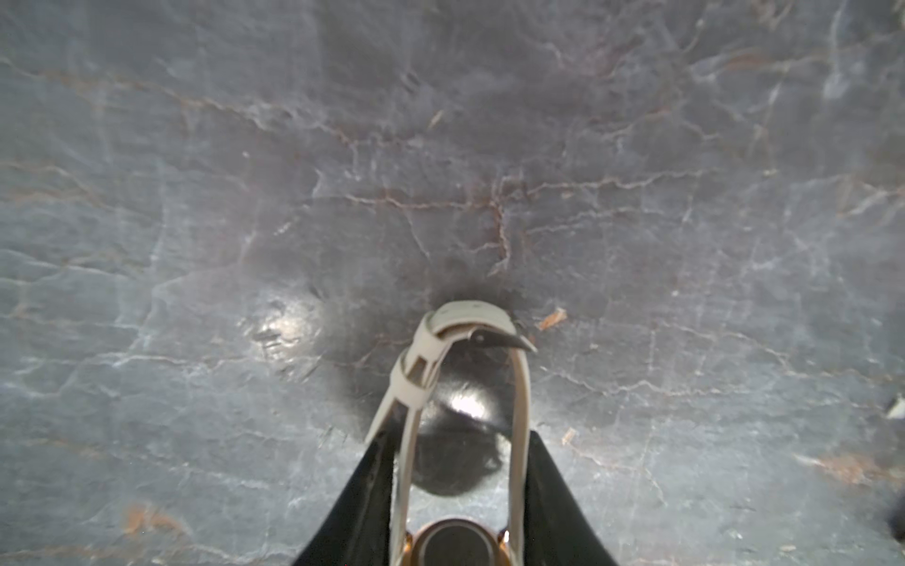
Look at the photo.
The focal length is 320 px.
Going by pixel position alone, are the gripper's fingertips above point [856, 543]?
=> Yes
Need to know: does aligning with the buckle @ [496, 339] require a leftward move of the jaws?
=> No
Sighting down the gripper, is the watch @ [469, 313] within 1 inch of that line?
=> No
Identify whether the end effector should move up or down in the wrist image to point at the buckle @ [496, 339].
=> Up
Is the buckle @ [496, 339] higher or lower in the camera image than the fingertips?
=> Higher
